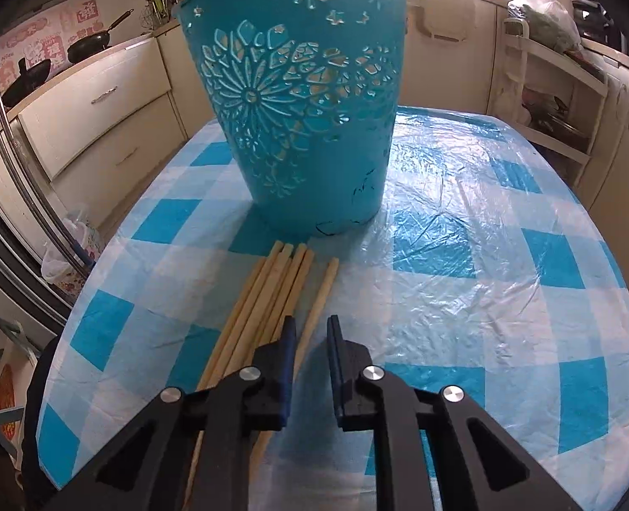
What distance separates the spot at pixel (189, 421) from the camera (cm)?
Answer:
6.0 cm
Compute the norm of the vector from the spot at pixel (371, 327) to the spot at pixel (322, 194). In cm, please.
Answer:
7.6 cm
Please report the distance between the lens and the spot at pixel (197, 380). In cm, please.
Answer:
11.4 cm
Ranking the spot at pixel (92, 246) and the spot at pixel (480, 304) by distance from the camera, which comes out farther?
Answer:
the spot at pixel (92, 246)
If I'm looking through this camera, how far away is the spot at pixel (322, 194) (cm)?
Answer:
14.1 cm
